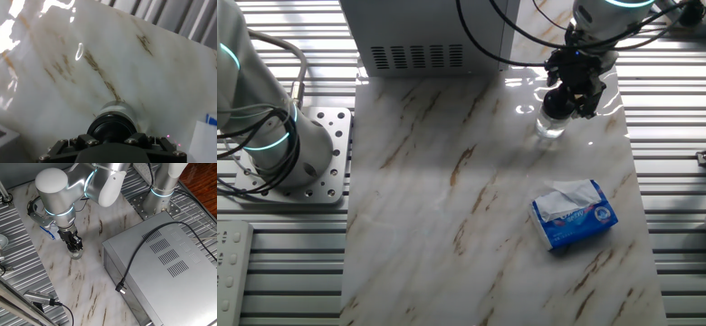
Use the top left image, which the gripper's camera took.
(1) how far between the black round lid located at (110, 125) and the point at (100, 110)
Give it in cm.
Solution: Roughly 11.6 centimeters.
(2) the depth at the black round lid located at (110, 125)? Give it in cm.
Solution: Roughly 24.5 centimeters.
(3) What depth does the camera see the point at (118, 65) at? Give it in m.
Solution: Roughly 0.352 meters.
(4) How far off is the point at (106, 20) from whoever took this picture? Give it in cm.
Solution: Roughly 34.9 centimeters.
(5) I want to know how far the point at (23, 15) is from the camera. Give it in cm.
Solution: Roughly 36.0 centimeters.
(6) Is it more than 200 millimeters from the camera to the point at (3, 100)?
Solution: Yes.
